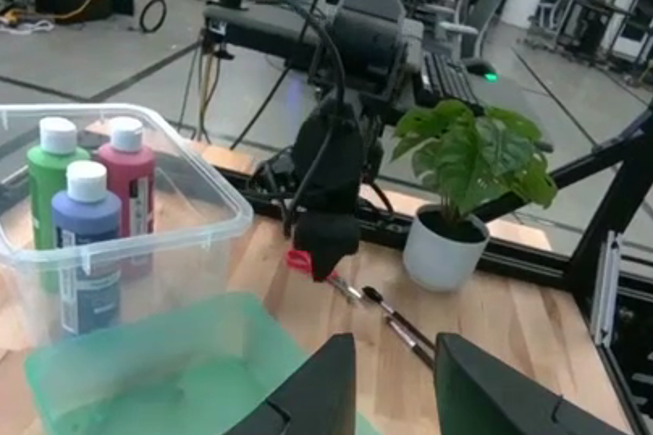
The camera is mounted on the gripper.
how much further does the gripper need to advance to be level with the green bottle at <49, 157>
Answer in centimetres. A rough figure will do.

Around 35 centimetres forward.

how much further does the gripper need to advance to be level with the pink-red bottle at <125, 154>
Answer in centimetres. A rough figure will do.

Around 39 centimetres forward.

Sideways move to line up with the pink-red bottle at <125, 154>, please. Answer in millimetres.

Just about 218 millimetres left.

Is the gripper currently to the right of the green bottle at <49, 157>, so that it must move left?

yes

